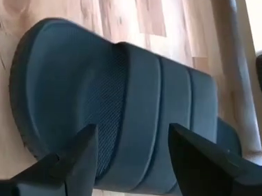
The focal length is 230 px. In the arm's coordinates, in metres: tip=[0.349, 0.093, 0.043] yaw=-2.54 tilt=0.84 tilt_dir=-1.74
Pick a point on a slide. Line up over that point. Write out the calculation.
Slide: pixel (124, 132)
Spot straight below the gripper: (116, 132)
Offset right in the image ≈ 0.005 m
Offset up in the image ≈ 0.000 m
Image right, in the arm's axes = (cos(yaw), sin(yaw)) = (cos(-2.54), sin(-2.54)) = (-0.824, -0.566)
Image up, in the arm's axes = (-sin(yaw), cos(yaw)) = (0.566, -0.824)
Move = offset right · image right + offset up · image up = 0.005 · (-0.824, -0.566) + 0.000 · (0.566, -0.824) = (-0.004, -0.003) m
Target = tip + move = (0.349, 0.093) + (-0.004, -0.003) = (0.345, 0.090) m
Length of the move = √((-0.004)² + (-0.003)²) = 0.005 m
Already lined up (within 0.02 m)? 0.005 < 0.02, so yes
